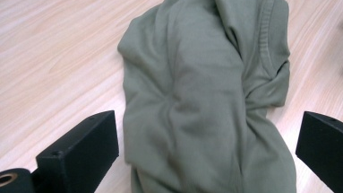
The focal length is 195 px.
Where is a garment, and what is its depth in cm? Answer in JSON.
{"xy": [201, 114], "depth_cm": 13.1}
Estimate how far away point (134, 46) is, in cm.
21.2
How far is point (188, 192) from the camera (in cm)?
12.1
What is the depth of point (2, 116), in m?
0.192
